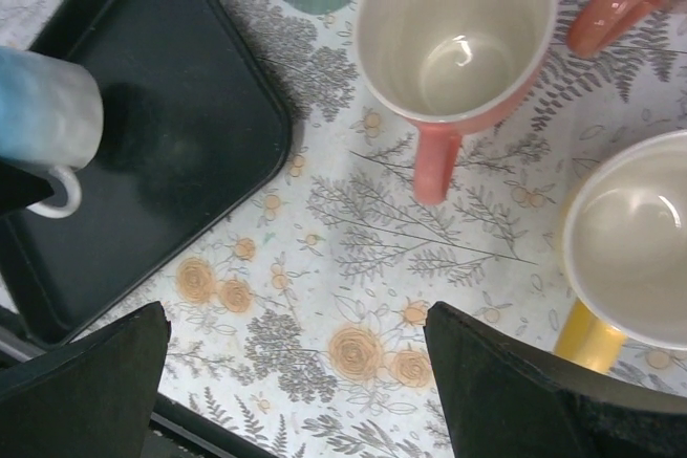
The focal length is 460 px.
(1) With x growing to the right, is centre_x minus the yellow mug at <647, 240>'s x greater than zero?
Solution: no
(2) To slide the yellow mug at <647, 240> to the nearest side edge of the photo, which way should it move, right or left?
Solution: right
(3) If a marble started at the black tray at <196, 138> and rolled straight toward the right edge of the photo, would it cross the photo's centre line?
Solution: yes
